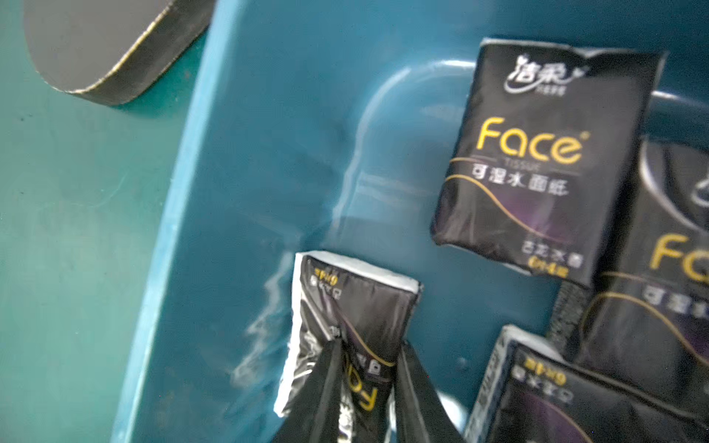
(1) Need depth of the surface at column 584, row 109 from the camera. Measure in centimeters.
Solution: It's about 7.0 cm away.
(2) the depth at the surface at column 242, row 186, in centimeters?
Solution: Depth: 6.5 cm.
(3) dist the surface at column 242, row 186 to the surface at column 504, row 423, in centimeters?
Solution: About 10.1 cm.
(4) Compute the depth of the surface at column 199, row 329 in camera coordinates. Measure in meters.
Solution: Somewhere near 0.067 m.
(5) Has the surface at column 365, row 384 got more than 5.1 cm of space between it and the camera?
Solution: yes
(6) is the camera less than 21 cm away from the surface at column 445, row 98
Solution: yes
